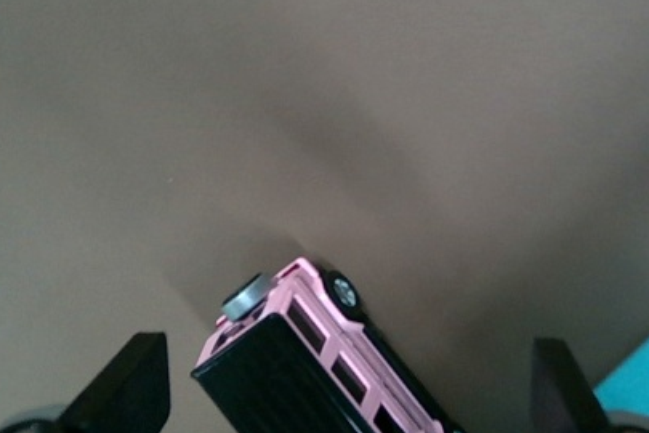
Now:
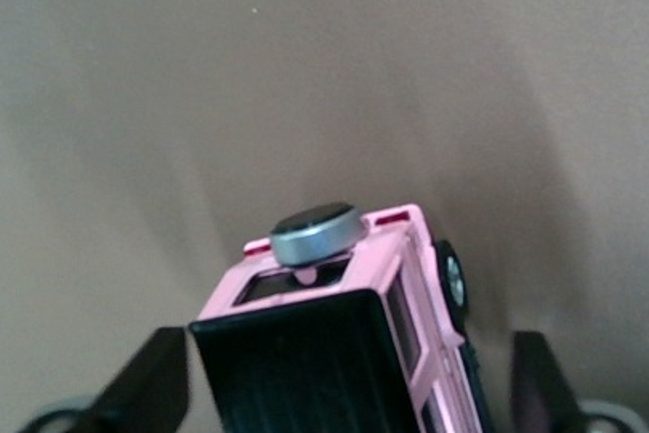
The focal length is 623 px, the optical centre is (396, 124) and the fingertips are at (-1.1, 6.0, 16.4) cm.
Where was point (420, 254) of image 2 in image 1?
[311, 284]
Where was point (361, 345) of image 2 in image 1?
[282, 345]
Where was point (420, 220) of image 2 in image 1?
[307, 265]
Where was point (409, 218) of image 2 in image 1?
[299, 267]
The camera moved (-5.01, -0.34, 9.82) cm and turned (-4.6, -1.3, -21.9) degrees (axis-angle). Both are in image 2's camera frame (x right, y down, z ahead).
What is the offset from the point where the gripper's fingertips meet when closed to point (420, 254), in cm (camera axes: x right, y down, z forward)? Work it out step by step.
Same point in image 1: (311, 284)
Lens distortion: small
Corrected for the turn = (311, 284) rotated by (4.6, 1.3, 21.9) degrees = (283, 193)
Shift in x = 283 − 420 = -137 px
Pixels from centre = 283 − 396 = -113 px
Depth = (focal length × move right − pixels from centre × move ahead) / shift = (623 × (-5.01) − (-113) × 9.82) / (-137) = (-3121.23 − (-1109.66)) / (-137) = -2011.57 / (-137) = 14.7 cm
Right of the camera = (x − centre x) × depth / focal length = (420 − 396) × 14.7 / 623 = 0.6 cm
Down from the camera = (y − centre y) × depth / focal length = (254 − 124) × 14.7 / 623 = 3.1 cm
From the fingertips = (right, down, depth) − fingertips = (0.6, 3.1, 14.7) − (-1.1, 6.0, 16.4) = (1.7, -2.9, -1.7) cm
Between the fingers? no
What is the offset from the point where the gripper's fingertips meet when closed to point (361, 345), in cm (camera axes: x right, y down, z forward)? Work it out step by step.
Same point in image 1: (282, 345)
Lens distortion: small
Corrected for the turn = (282, 345) rotated by (4.6, 1.3, 21.9) degrees = (236, 237)
Shift in x = 236 − 361 = -125 px
Pixels from centre = 236 − 396 = -160 px
Depth = (focal length × move right − pixels from centre × move ahead) / shift = (623 × (-5.01) − (-160) × 9.82) / (-125) = (-3121.23 − (-1571.2)) / (-125) = -1550.03 / (-125) = 12.4 cm
Right of the camera = (x − centre x) × depth / focal length = (361 − 396) × 12.4 / 623 = -0.7 cm
Down from the camera = (y − centre y) × depth / focal length = (345 − 124) × 12.4 / 623 = 4.4 cm
From the fingertips = (right, down, depth) − fingertips = (-0.7, 4.4, 12.4) − (-1.1, 6.0, 16.4) = (0.4, -1.6, -4.0) cm
Between the fingers? no
